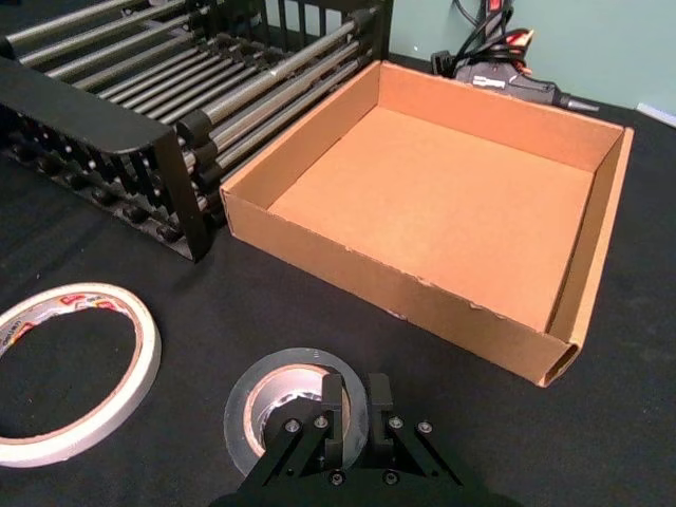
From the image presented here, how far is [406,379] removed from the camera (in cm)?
20.7

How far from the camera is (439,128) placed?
355 millimetres

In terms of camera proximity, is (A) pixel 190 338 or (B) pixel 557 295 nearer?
(A) pixel 190 338

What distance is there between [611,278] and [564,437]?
11.2 centimetres

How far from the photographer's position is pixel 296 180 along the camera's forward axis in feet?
0.998

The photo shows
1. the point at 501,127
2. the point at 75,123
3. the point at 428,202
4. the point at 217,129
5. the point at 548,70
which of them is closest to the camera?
the point at 75,123

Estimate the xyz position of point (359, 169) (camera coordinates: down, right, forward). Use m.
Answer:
(-0.068, 0.014, 0.316)

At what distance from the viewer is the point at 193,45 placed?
1.406 ft

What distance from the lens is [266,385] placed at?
0.184m

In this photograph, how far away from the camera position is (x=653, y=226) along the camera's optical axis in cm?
28.0

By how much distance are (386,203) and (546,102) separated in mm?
183

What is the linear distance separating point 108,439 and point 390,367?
13.5 centimetres

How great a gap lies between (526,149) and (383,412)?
0.852 ft

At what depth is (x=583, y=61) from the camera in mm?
369

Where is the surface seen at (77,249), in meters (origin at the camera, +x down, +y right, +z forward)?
(-0.006, -0.168, 0.264)

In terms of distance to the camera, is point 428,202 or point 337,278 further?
point 428,202

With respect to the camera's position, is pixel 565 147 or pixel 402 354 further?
pixel 565 147

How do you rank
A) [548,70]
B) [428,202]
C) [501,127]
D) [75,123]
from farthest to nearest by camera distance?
[548,70], [501,127], [428,202], [75,123]

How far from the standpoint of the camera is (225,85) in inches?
14.88

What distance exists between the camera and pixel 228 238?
0.269 metres

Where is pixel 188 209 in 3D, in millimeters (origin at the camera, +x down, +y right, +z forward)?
(-27, -83, 227)

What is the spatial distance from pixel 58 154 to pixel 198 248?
14.0cm

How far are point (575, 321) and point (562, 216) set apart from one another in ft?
0.409
